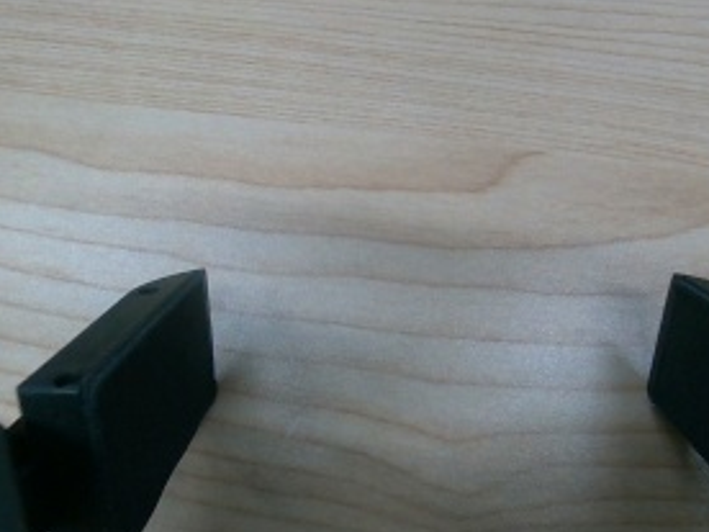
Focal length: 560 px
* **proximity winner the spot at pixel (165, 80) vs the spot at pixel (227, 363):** the spot at pixel (227, 363)
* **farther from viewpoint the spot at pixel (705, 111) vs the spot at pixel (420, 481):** the spot at pixel (705, 111)
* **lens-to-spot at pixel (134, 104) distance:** 0.141m
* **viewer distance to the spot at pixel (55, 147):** 0.136m
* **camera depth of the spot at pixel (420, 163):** 0.129m
